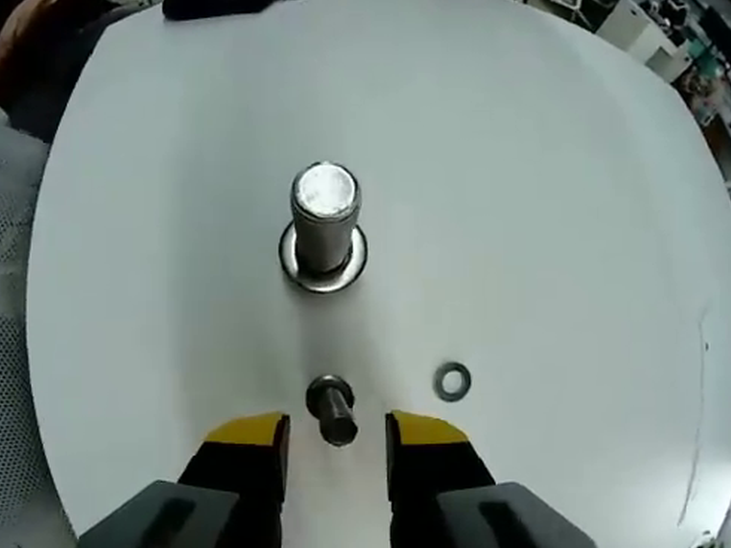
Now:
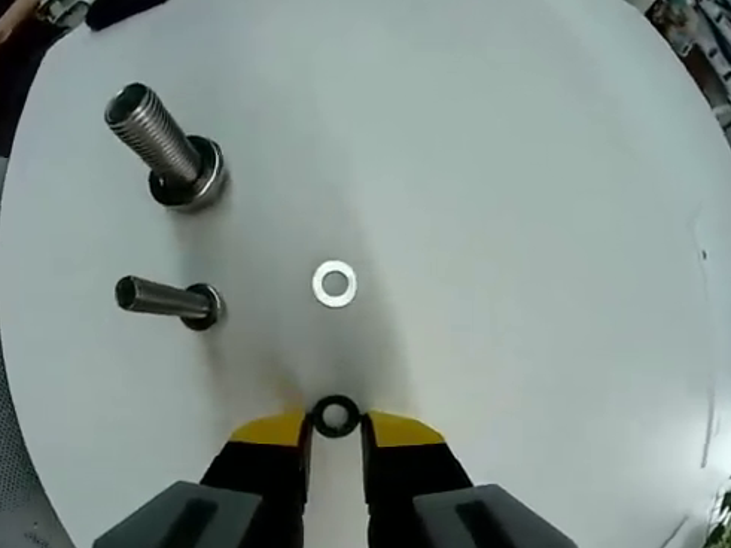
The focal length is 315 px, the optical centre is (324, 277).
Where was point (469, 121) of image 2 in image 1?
[558, 231]
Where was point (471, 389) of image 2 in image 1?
[527, 463]
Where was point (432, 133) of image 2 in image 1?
[532, 242]
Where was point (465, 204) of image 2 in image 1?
[548, 313]
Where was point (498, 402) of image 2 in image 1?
[542, 472]
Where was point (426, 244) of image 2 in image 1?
[518, 348]
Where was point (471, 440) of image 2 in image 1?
hidden
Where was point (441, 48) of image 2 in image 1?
[539, 147]
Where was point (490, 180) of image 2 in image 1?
[567, 291]
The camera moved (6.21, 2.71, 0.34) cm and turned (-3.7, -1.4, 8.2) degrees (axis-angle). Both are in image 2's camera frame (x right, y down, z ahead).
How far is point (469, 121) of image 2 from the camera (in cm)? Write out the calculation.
In image 1: (558, 231)
Lens distortion: too large to triangulate
Depth by eye ≈ 14.4 cm
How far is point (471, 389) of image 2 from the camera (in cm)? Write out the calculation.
In image 1: (527, 463)
Lens distortion: too large to triangulate
Depth by eye ≈ 12.3 cm
